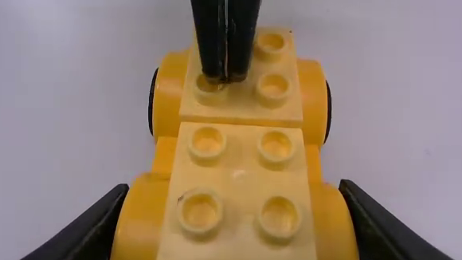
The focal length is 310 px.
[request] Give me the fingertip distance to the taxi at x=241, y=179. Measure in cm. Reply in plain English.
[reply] The straight-line distance between the gripper tips and the taxi at x=241, y=179 is 2.9 cm.
